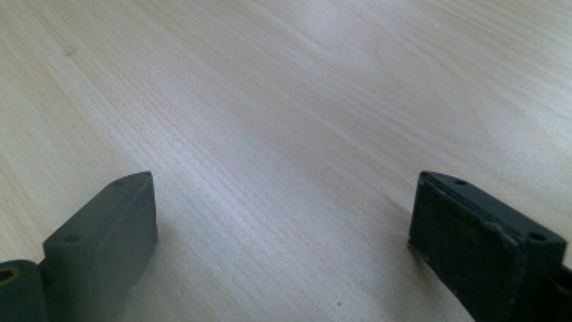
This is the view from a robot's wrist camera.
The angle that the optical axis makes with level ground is 59 deg.
